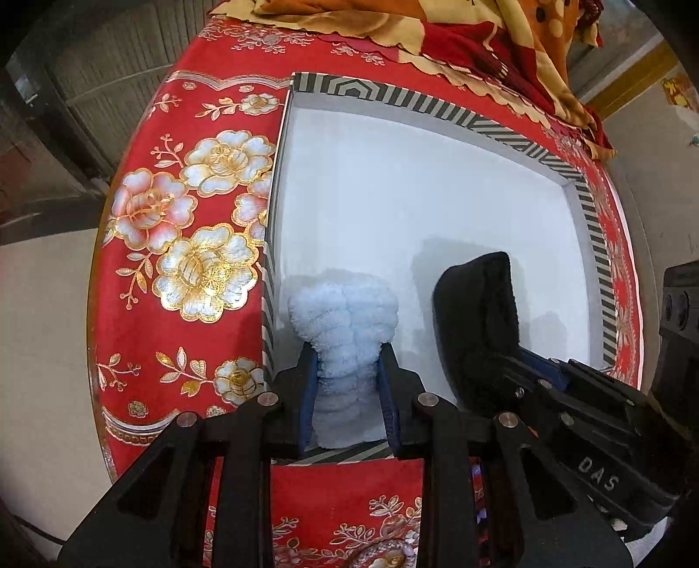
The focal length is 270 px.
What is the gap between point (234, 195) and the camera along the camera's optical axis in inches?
5.89

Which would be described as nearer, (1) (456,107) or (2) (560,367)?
(2) (560,367)

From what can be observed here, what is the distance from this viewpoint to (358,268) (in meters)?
0.156

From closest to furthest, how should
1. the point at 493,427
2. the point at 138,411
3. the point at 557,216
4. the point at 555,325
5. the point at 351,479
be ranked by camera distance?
the point at 493,427 → the point at 138,411 → the point at 351,479 → the point at 555,325 → the point at 557,216

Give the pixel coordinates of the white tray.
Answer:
(578,193)

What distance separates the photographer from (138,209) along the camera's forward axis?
4.88 inches

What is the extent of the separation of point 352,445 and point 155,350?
11.6 centimetres

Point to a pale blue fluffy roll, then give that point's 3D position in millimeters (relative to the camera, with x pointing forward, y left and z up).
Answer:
(343, 331), at (108, 1, -19)

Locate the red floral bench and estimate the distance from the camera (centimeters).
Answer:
[183, 218], 13.8 centimeters

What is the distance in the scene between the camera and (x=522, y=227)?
0.199 meters

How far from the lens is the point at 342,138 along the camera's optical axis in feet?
0.561

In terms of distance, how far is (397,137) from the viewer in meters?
0.183

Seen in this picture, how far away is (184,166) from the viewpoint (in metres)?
0.142

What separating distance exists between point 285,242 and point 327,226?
2.7 centimetres

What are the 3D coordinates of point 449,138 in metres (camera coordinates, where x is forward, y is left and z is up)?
(0.196, -0.090, 0.128)

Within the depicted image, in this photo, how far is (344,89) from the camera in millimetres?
153

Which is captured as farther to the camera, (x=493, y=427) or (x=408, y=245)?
(x=408, y=245)

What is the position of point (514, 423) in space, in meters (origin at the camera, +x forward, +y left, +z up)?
(0.061, -0.050, -0.041)

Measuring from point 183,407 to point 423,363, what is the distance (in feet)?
0.471
